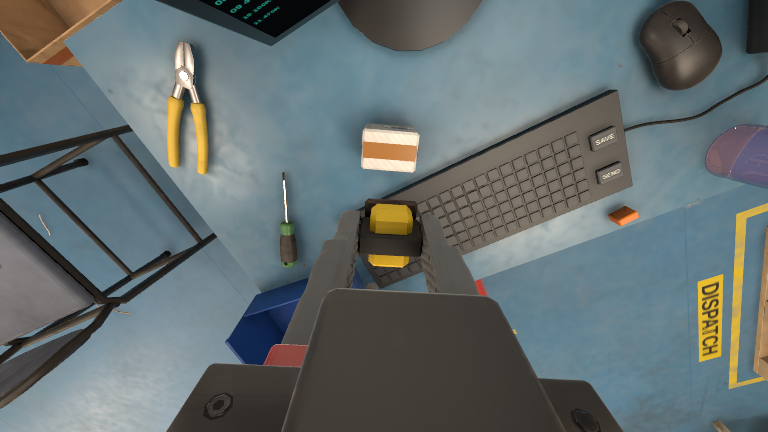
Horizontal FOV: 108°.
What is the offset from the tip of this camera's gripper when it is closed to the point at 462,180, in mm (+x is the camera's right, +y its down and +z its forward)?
(114, -59, 254)

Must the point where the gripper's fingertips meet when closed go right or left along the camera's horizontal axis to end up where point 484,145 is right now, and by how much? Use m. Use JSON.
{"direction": "right", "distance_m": 0.145}

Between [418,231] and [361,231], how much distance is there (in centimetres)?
3.0

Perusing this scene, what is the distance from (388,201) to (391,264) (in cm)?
3.5

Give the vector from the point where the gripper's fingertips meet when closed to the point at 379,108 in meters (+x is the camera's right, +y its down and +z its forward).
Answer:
(-0.010, -0.157, 0.228)

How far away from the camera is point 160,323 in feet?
4.820

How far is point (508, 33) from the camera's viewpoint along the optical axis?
360 millimetres

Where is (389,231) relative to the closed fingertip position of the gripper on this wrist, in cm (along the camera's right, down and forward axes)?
(-0.1, 0.2, -2.4)

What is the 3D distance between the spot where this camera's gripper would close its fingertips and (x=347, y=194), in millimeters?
290

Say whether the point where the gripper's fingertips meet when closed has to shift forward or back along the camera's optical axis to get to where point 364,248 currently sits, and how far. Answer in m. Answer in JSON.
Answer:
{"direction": "back", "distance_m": 0.024}

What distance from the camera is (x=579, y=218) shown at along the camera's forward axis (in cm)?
46.4

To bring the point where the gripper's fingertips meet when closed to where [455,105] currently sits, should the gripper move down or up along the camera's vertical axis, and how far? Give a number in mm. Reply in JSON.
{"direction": "up", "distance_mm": 160}

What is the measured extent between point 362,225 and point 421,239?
0.033 meters

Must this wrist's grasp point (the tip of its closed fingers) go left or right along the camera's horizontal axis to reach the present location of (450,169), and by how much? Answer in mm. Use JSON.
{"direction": "right", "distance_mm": 95}

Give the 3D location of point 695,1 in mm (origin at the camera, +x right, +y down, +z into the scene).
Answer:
(383, -264, 346)

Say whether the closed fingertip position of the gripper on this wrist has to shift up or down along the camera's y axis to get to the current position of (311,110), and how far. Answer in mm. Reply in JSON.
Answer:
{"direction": "up", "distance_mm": 155}

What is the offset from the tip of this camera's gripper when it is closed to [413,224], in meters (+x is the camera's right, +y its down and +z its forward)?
(0.013, -0.001, -0.012)

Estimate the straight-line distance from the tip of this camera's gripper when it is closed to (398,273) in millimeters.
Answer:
333

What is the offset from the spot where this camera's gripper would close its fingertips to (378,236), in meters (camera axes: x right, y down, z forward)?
(-0.006, 0.005, -0.025)

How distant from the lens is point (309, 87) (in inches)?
15.20
